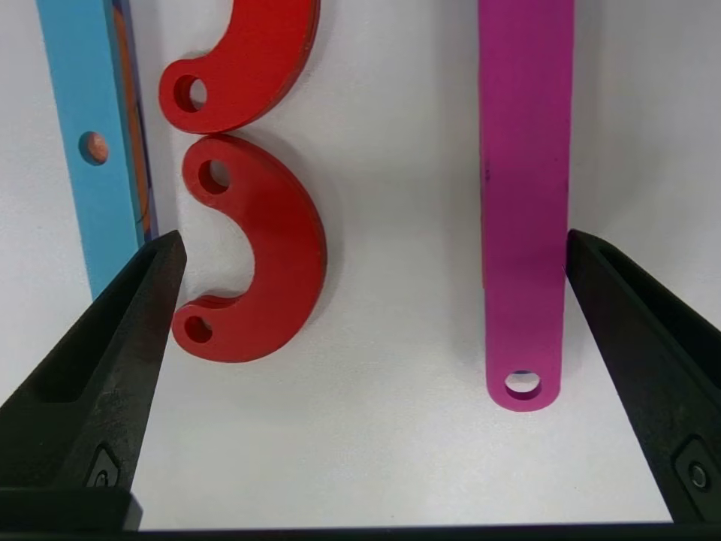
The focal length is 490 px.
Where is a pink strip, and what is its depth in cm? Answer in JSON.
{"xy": [523, 25], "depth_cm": 10.8}
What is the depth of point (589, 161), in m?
0.122
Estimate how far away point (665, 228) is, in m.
0.123
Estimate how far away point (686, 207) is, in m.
0.121
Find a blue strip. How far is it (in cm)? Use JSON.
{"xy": [90, 43], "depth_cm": 12.7}
